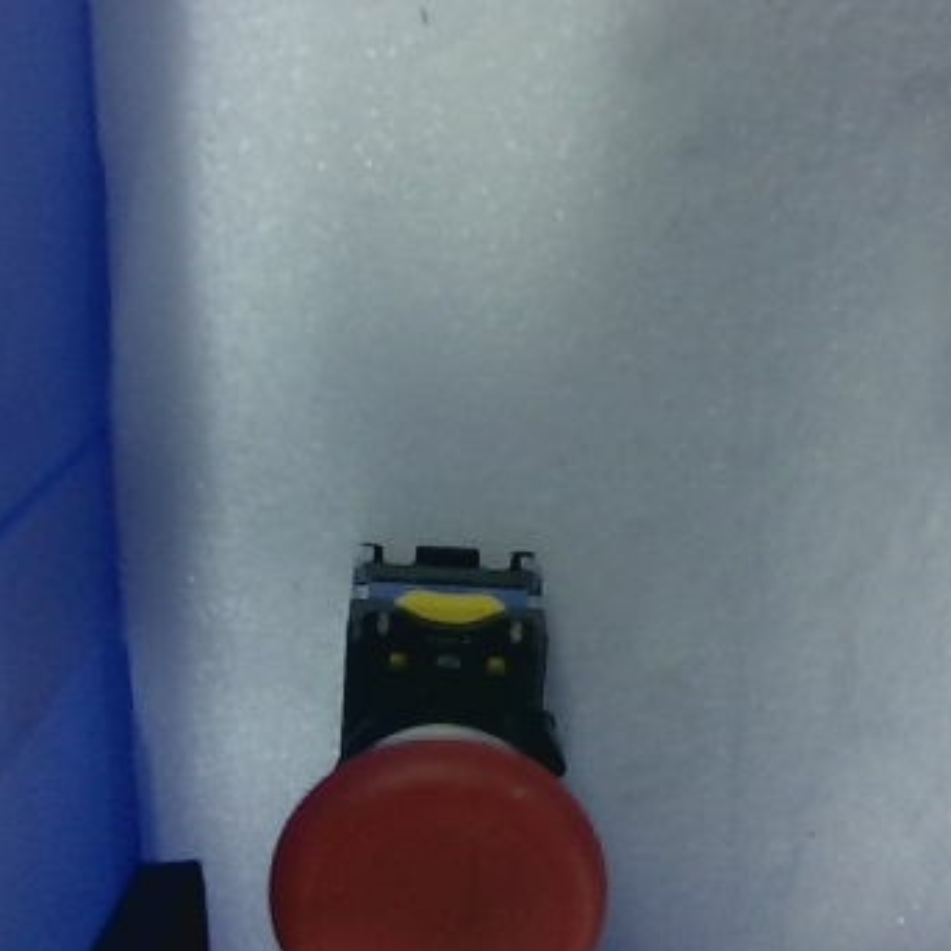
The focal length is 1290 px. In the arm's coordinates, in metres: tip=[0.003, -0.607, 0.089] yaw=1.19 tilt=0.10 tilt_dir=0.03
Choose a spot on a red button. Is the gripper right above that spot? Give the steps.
Red button: at (436, 894)
Spot straight below the gripper: (589, 887)
Offset right in the image ≈ -0.018 m
Offset up in the image ≈ 0.008 m
Image right, in the arm's axes = (cos(yaw), sin(yaw)) = (cos(1.19), sin(1.19)) = (0.372, 0.928)
Image up, in the arm's axes = (-sin(yaw), cos(yaw)) = (-0.928, 0.372)
Move = offset right × image right + offset up × image up = -0.018 × (0.372, 0.928) + 0.008 × (-0.928, 0.372) = (-0.014, -0.014) m
New position = tip + move = (0.003, -0.607) + (-0.014, -0.014) = (-0.011, -0.621) m
Length of the move = √((-0.014)² + (-0.014)²) = 0.01980 m
Lined up (within 0.02 m)? 0.01980 < 0.02, so yes
